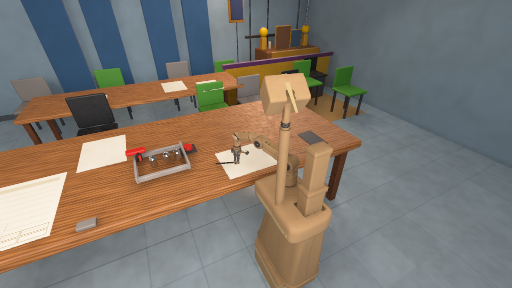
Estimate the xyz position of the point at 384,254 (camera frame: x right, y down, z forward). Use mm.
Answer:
(1120, 963, 1990)

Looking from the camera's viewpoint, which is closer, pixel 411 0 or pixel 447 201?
pixel 447 201

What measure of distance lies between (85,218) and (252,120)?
1590 mm

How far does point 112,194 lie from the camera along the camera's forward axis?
1517 millimetres

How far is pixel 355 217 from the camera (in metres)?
2.318

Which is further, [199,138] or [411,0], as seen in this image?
[411,0]

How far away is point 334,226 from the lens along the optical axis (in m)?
2.228

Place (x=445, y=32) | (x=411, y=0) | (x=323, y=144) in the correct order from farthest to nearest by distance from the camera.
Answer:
(x=411, y=0), (x=445, y=32), (x=323, y=144)

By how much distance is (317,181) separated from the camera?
113.9cm

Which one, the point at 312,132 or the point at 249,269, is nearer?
the point at 249,269

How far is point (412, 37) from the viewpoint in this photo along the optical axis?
363.4 cm

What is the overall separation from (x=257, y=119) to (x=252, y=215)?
997 millimetres

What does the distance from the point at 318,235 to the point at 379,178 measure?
1.882 meters

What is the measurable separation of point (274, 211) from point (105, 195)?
112.3 centimetres

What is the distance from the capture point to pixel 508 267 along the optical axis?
1.898 meters

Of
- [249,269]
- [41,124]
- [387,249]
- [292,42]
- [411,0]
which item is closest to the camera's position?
[249,269]

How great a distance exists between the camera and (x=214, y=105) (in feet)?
11.334

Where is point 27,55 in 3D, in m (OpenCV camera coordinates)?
(-3.789, -1.468, 3.785)

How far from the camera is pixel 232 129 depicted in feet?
7.364

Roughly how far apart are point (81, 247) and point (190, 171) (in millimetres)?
1326

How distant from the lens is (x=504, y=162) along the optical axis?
302.2 cm

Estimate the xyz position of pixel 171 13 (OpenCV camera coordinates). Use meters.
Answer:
(-1.559, -2.407, 4.211)

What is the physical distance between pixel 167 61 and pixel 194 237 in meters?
3.720
